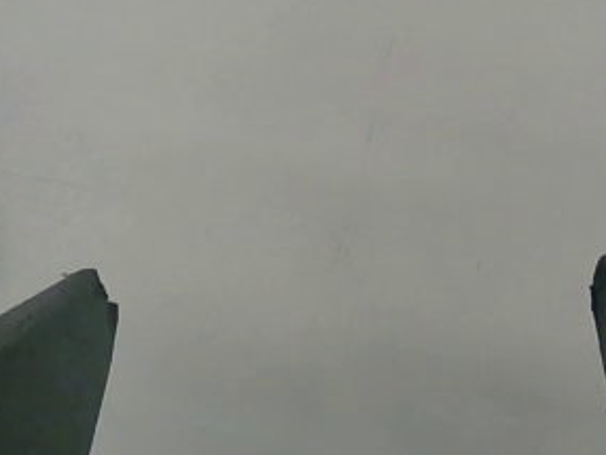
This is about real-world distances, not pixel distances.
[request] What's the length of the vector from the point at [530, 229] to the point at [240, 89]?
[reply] 12.5 centimetres
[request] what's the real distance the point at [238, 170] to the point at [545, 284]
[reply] 11.9 centimetres
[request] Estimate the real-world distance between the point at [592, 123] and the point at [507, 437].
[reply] 12.0 centimetres
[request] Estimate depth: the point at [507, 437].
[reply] 26.1 centimetres
